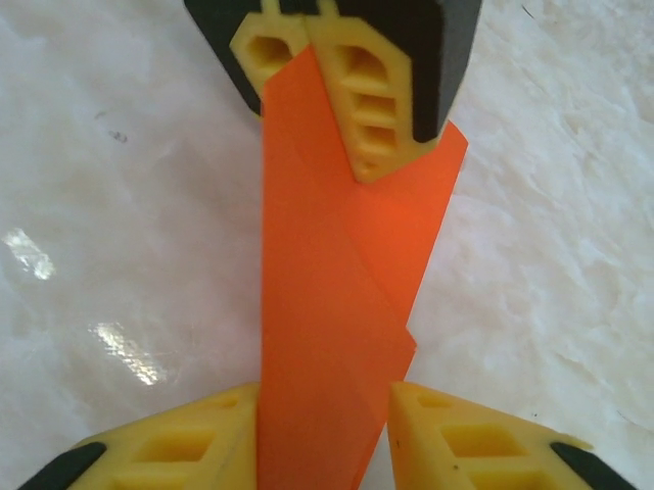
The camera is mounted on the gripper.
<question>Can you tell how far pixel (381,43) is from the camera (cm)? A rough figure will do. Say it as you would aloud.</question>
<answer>six centimetres</answer>
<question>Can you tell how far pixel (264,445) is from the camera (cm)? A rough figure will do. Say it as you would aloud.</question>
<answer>nine centimetres</answer>
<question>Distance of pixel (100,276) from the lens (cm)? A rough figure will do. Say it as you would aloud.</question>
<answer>twelve centimetres</answer>
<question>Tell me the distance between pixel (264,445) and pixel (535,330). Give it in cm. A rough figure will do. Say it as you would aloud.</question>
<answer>thirteen centimetres</answer>
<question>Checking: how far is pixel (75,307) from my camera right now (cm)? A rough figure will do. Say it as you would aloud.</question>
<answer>eleven centimetres</answer>
